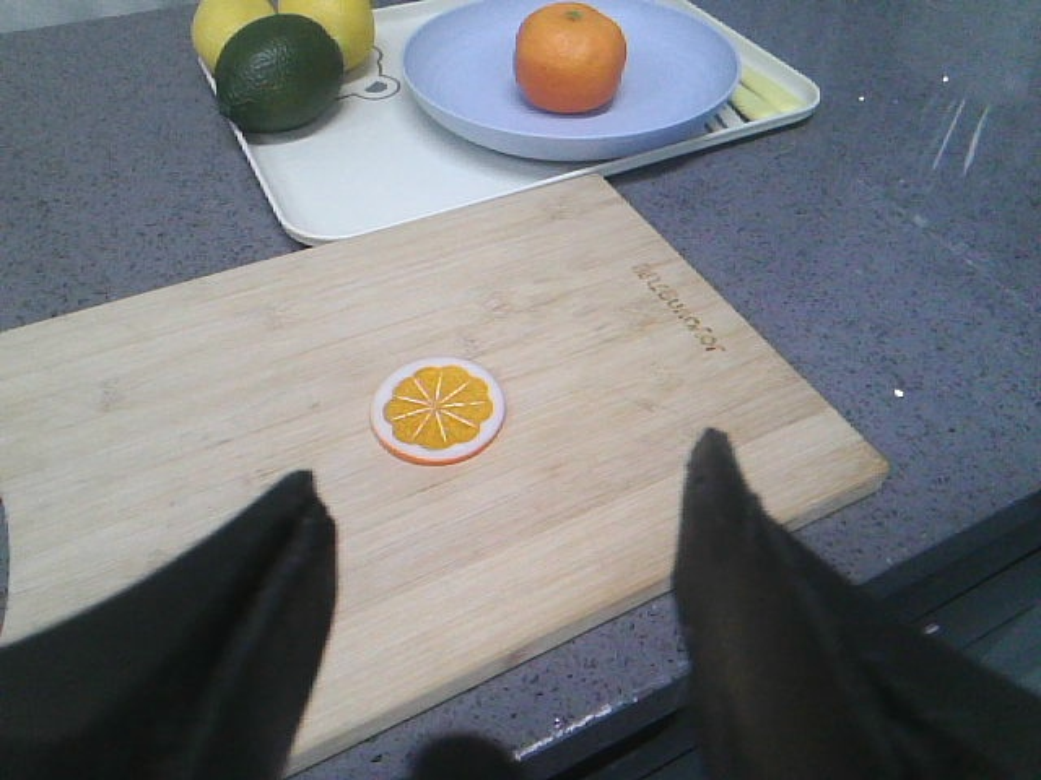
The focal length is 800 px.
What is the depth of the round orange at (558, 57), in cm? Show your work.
Actual size ≈ 7.0 cm
Opposite edges: (514, 57), (625, 57)
Size in the image = 625 - 514 = 111 px
Depth = focal length * actual size / size in the image = 800 * 7.0 / 111 = 50.5 cm
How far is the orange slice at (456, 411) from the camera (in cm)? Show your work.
Actual size ≈ 5.7 cm
Opposite edges: (371, 411), (505, 411)
Size in the image = 505 - 371 = 134 px
Depth = focal length * actual size / size in the image = 800 * 5.7 / 134 = 34.0 cm
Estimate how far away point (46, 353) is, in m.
0.361
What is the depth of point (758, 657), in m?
0.090
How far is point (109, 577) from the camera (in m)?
0.288
